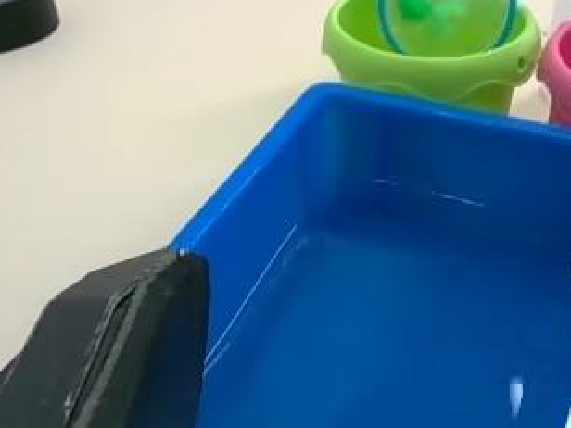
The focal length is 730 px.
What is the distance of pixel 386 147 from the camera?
33.7 centimetres

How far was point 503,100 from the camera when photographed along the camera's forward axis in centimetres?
35.8

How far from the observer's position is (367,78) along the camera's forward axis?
1.124ft

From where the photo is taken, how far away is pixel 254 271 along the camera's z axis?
1.039 feet

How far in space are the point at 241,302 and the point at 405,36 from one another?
0.178 metres

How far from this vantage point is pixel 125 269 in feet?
0.270

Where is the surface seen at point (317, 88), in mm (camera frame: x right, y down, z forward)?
(15, -57, 337)

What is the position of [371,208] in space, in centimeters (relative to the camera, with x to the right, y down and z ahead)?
(4.2, -0.2, 35.7)

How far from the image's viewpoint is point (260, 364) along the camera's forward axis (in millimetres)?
291

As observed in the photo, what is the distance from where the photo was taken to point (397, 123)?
1.079 ft

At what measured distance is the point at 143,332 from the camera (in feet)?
0.231

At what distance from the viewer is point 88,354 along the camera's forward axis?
67 millimetres

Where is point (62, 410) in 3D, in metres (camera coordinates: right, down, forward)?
(-0.018, 0.016, 0.062)
